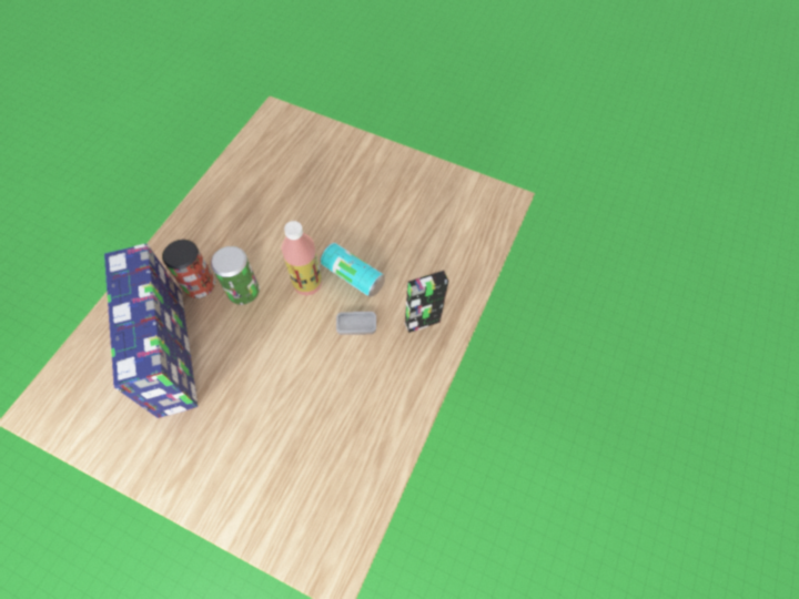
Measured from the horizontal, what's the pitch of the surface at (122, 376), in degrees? 0 deg
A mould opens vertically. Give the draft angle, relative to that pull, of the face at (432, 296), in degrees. 0 deg
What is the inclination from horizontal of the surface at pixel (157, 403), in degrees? 90 deg
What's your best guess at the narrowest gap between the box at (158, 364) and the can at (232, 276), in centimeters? 8.7cm
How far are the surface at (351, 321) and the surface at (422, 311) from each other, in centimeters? 15.8cm
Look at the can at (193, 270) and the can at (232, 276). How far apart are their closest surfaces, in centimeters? 2.7cm
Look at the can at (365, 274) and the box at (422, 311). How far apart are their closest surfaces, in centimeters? 8.3cm
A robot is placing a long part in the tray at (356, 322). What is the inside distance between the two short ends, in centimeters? 7.0cm
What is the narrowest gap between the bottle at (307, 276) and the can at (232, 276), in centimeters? 6.6cm
